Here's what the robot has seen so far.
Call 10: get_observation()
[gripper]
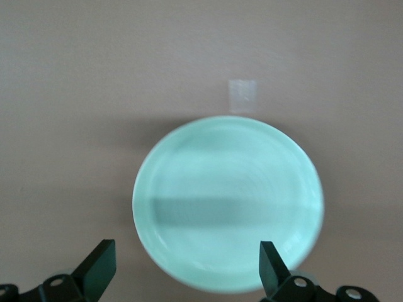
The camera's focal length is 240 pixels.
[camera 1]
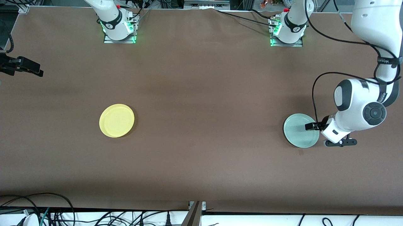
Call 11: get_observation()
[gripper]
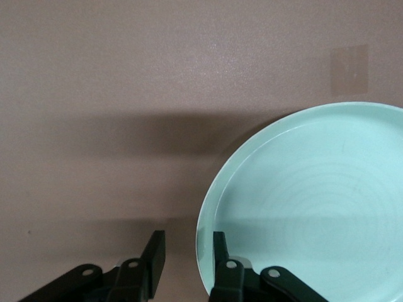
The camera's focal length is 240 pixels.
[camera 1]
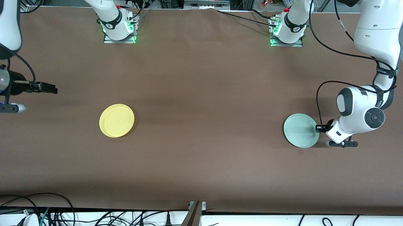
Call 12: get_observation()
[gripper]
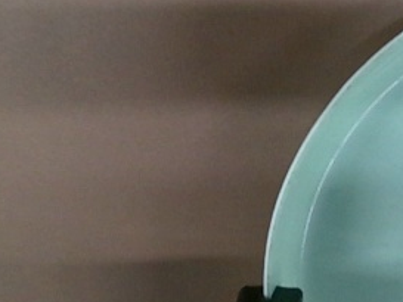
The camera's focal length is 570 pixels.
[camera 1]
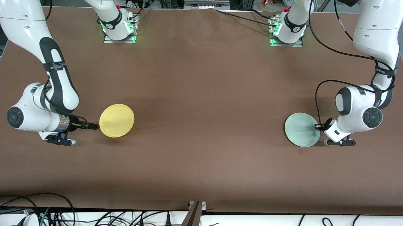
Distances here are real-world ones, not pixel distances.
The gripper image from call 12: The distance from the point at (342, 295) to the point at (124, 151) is 8.0 cm.
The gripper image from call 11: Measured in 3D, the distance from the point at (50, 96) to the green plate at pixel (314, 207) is 20.1 cm.
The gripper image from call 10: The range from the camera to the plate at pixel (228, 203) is 25.9 cm.
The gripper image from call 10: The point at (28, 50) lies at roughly 23.4 cm from the camera.
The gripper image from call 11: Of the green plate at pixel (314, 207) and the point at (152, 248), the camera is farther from the green plate at pixel (314, 207).
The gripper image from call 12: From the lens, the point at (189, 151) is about 17.5 cm away.
